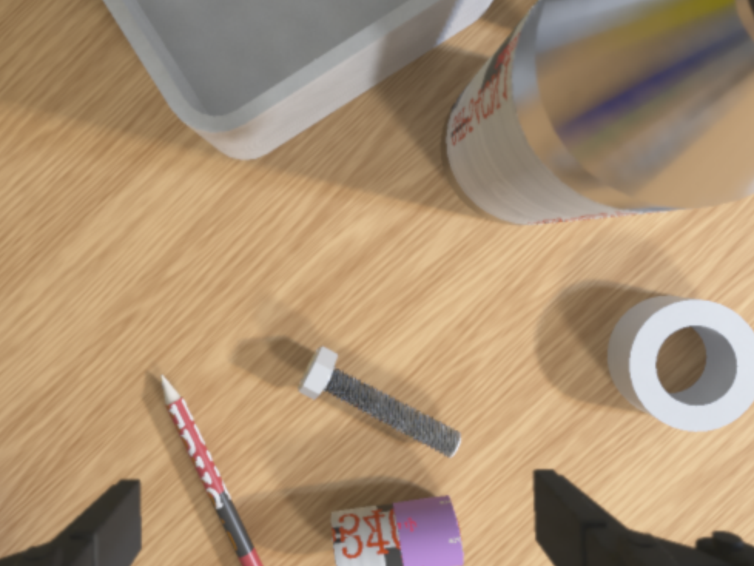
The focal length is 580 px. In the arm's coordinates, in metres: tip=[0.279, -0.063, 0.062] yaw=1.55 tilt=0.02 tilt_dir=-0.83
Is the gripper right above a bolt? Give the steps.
Bolt: pixel (375, 403)
Spot straight below the gripper: (336, 393)
Error right in the picture ≈ 0.016 m
Error up in the picture ≈ -0.002 m
Picture right, in the arm's axes = (cos(yaw), sin(yaw)) = (cos(1.55), sin(1.55)) = (0.021, 1.000)
Picture up, in the arm's axes = (-sin(yaw), cos(yaw)) = (-1.000, 0.021)
Move = error right * picture right + error up * picture up = 0.016 * (0.021, 1.000) + (-0.002) * (-1.000, 0.021) = (0.002, 0.016) m
New position = tip + move = (0.279, -0.063) + (0.002, 0.016) = (0.281, -0.047) m
Distance to move = sqrt(0.002^2 + 0.016^2) = 0.016 m
Lined up (within 0.02 m)? 0.016 < 0.02, so yes
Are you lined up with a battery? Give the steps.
Battery: pixel (397, 539)
Spot straight below the gripper: (336, 393)
Error right in the picture ≈ 0.021 m
Error up in the picture ≈ -0.052 m
Picture right, in the arm's axes = (cos(yaw), sin(yaw)) = (cos(1.55), sin(1.55)) = (0.021, 1.000)
Picture up, in the arm's axes = (-sin(yaw), cos(yaw)) = (-1.000, 0.021)
Move = error right * picture right + error up * picture up = 0.021 * (0.021, 1.000) + (-0.052) * (-1.000, 0.021) = (0.052, 0.020) m
New position = tip + move = (0.279, -0.063) + (0.052, 0.020) = (0.331, -0.043) m
Distance to move = sqrt(0.052^2 + 0.020^2) = 0.056 m
Lined up (within 0.02 m)? 0.056 >= 0.02, so no
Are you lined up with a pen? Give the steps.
Pen: pixel (221, 498)
Spot straight below the gripper: (336, 393)
Error right in the picture ≈ -0.051 m
Error up in the picture ≈ -0.042 m
Picture right, in the arm's axes = (cos(yaw), sin(yaw)) = (cos(1.55), sin(1.55)) = (0.021, 1.000)
Picture up, in the arm's axes = (-sin(yaw), cos(yaw)) = (-1.000, 0.021)
Move = error right * picture right + error up * picture up = -0.051 * (0.021, 1.000) + (-0.042) * (-1.000, 0.021) = (0.041, -0.052) m
New position = tip + move = (0.279, -0.063) + (0.041, -0.052) = (0.320, -0.115) m
Distance to move = sqrt(0.041^2 + (-0.052)^2) = 0.066 m
Lined up (within 0.02 m)? 0.066 >= 0.02, so no
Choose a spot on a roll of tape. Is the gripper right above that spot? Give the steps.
Roll of tape: pixel (720, 372)
Spot straight below the gripper: (336, 393)
Error right in the picture ≈ 0.158 m
Error up in the picture ≈ 0.007 m
Picture right, in the arm's axes = (cos(yaw), sin(yaw)) = (cos(1.55), sin(1.55)) = (0.021, 1.000)
Picture up, in the arm's axes = (-sin(yaw), cos(yaw)) = (-1.000, 0.021)
Move = error right * picture right + error up * picture up = 0.158 * (0.021, 1.000) + 0.007 * (-1.000, 0.021) = (-0.004, 0.158) m
New position = tip + move = (0.279, -0.063) + (-0.004, 0.158) = (0.275, 0.095) m
Distance to move = sqrt((-0.004)^2 + 0.158^2) = 0.158 m
Lined up (within 0.02 m)? 0.158 >= 0.02, so no
